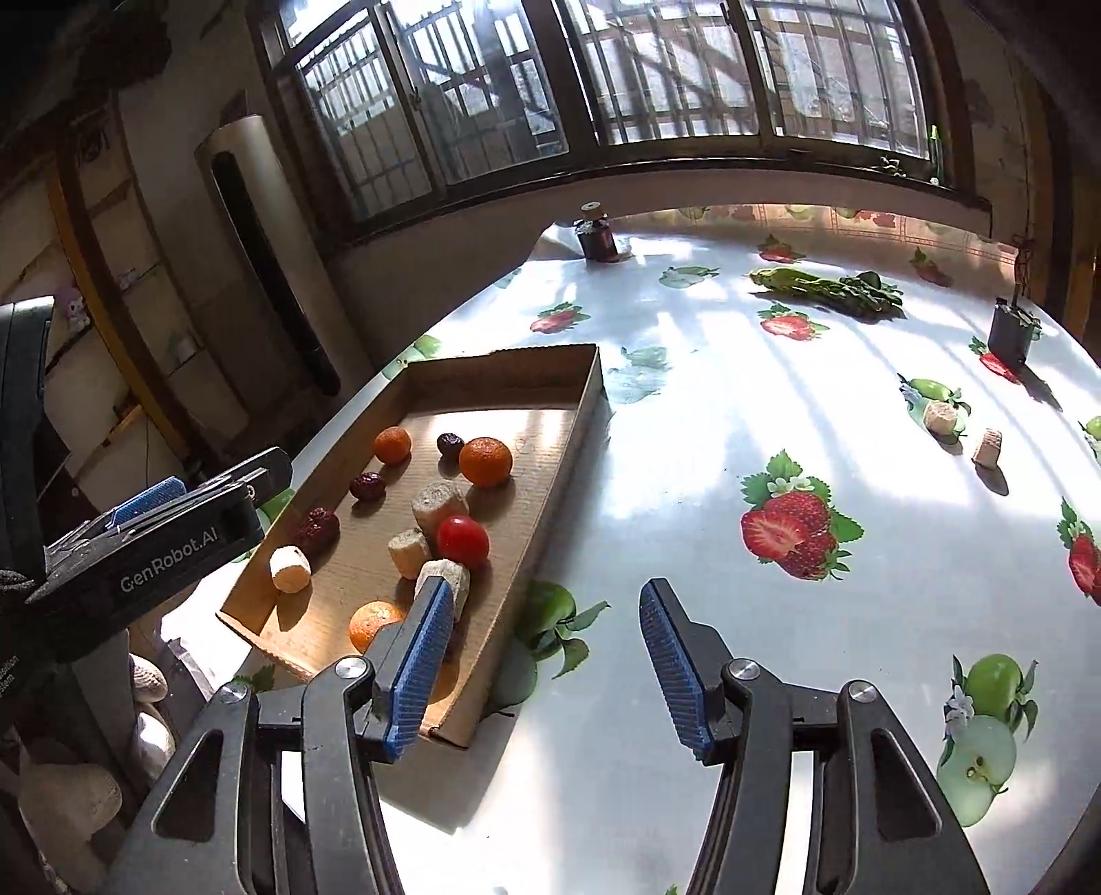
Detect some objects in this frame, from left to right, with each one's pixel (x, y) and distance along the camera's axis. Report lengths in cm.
dark red date: [320, 529], 27.5 cm
orange tangerine: [364, 625], 19.5 cm
dark red date: [367, 487], 30.1 cm
orange tangerine: [391, 446], 32.4 cm
red tomato: [462, 540], 22.2 cm
orange tangerine: [486, 462], 26.8 cm
brown cardboard box: [541, 403], 34.3 cm
dark glass jar: [593, 231], 58.8 cm
green leafy vegetable: [865, 295], 32.5 cm

